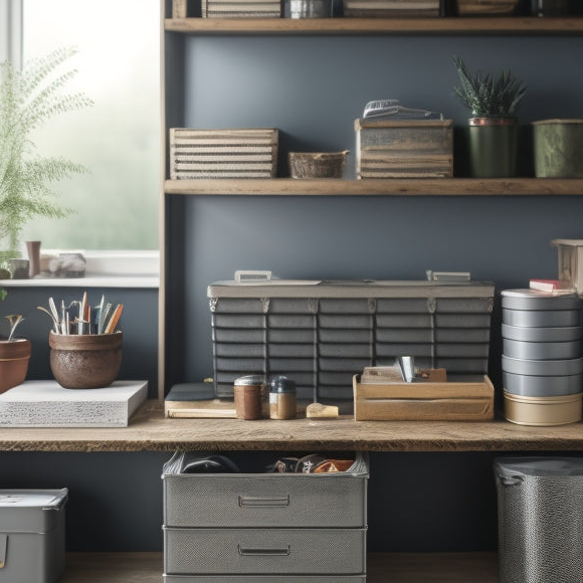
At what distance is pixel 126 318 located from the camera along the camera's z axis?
3.01m

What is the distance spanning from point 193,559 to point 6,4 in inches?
82.8

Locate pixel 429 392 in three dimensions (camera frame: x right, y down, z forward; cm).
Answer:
(43, 31, 257)

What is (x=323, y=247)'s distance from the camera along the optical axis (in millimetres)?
2968

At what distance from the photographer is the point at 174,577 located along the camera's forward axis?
2.42 m

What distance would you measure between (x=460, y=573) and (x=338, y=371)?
2.60ft

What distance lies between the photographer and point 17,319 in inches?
115

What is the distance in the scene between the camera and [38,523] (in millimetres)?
2503

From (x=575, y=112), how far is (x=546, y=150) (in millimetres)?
307

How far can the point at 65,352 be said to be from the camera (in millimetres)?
2657

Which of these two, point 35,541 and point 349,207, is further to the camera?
point 349,207

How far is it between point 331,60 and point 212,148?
0.58 m

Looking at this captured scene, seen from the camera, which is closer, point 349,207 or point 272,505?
point 272,505

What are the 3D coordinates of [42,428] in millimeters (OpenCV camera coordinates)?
(-757, 417, 2521)

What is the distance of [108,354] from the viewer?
2.70 meters

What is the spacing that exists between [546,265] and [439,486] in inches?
34.6

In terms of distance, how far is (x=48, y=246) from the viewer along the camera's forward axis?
3.18 metres

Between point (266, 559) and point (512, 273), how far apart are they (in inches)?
51.9

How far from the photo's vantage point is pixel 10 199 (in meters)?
2.80

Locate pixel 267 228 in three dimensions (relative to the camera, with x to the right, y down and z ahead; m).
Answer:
(-0.09, -0.23, 2.97)

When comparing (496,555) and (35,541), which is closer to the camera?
(35,541)
